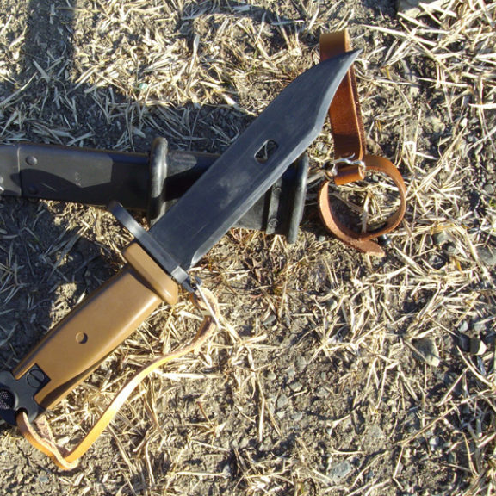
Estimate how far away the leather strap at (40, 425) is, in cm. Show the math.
Endpoints: (27, 441), (218, 307)
Physical size ≈ 12.2 cm
Size in pixels = √((218 - 27)² + (441 - 307)²) = 233 px
Focal length ≈ 690 px
Depth = focal length × physical size / size in pixels = 690 × 12.2 / 233 = 36.1 cm
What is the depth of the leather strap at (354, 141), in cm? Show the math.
Endpoints: (346, 30), (346, 245)
Physical size ≈ 12.0 cm
Size in pixels = 245 - 30 = 215 px
Depth = focal length × physical size / size in pixels = 690 × 12.0 / 215 = 38.5 cm
